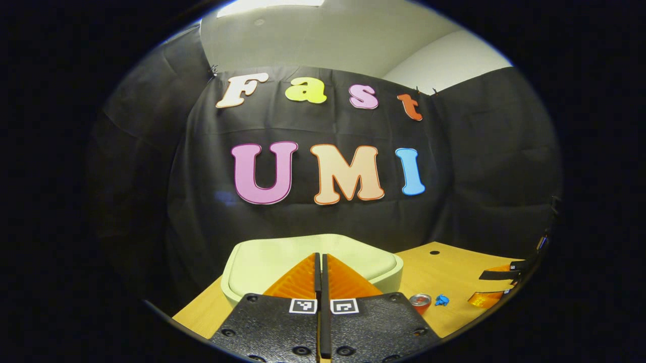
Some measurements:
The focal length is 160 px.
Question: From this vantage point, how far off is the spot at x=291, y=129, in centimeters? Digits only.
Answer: 67.2

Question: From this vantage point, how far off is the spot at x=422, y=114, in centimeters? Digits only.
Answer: 87.4

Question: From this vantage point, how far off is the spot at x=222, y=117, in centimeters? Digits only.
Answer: 61.1

